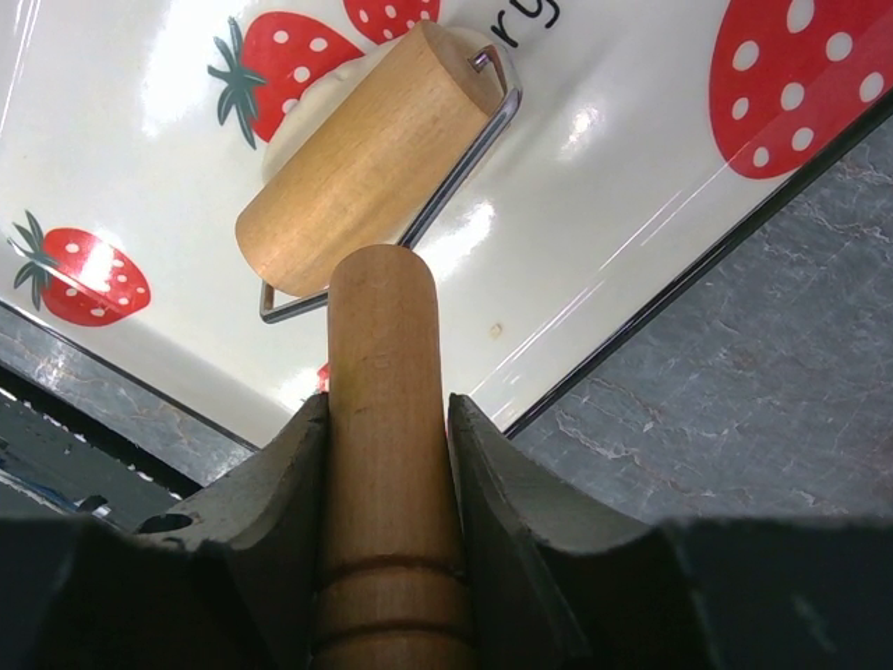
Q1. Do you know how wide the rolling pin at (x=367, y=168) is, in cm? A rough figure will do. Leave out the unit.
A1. 4

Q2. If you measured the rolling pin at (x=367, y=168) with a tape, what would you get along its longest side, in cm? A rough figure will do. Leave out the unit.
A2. 10

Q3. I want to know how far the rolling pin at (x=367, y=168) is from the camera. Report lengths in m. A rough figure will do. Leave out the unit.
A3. 0.18

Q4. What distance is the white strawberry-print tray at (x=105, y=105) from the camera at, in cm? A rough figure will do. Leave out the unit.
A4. 23

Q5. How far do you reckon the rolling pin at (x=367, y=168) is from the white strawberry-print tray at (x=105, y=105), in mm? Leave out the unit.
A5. 116

